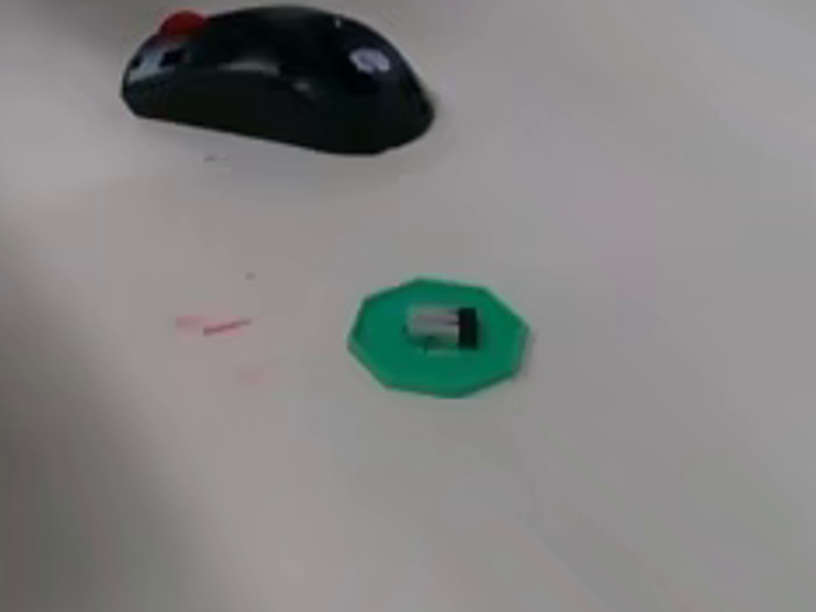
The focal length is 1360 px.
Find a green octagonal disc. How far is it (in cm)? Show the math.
Pixel: (408, 361)
Endpoints: (354, 326), (523, 350)
Apparent span = √((523 - 354)² + (350 - 326)²) = 171 px
Physical span ≈ 4.6 cm
Distance from the camera = focal length · physical span / apparent span = 1360 · 4.6 / 171 = 36.6 cm
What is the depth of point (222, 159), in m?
0.454
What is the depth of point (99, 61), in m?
0.513
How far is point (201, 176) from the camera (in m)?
0.446
